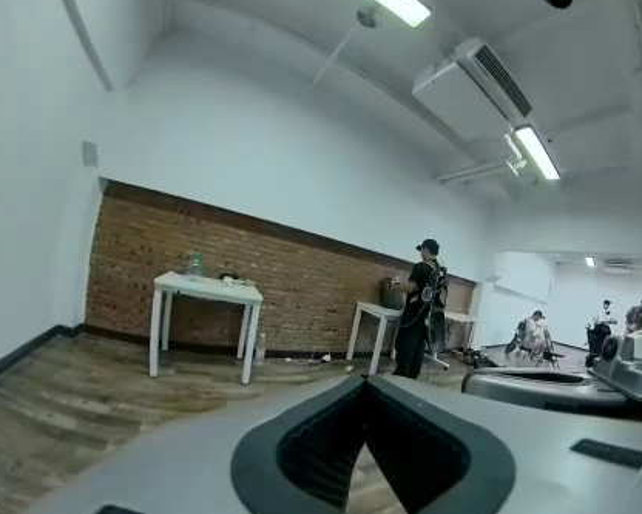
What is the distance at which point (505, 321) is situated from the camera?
4.166 metres

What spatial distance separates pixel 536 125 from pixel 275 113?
3179mm

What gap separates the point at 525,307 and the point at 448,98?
583.2 cm

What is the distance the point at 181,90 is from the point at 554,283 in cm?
853.7

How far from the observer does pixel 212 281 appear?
2.010 metres

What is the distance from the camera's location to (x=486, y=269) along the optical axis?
3726 millimetres

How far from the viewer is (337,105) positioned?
2483mm

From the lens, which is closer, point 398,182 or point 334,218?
point 334,218

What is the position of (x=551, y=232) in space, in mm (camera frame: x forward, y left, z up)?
(2743, -3811, 460)

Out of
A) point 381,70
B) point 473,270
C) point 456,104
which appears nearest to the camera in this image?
point 456,104

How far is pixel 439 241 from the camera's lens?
127.69 inches

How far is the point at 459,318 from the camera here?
303.7cm

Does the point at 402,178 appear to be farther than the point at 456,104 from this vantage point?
Yes

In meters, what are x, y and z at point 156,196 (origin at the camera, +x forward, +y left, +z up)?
(1.991, 1.548, 0.560)

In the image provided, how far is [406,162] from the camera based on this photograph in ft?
9.615

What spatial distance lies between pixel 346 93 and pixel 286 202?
5.015 feet

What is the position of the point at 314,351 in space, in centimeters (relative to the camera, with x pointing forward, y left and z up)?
(265.7, 10.3, -111.7)

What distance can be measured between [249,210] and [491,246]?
13.927 ft

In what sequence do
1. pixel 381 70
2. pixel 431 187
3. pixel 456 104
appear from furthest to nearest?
pixel 431 187 > pixel 381 70 > pixel 456 104

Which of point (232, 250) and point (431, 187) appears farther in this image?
point (431, 187)

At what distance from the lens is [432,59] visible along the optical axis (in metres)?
1.753

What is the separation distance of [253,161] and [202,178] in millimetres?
500

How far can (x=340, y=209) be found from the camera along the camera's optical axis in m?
2.567
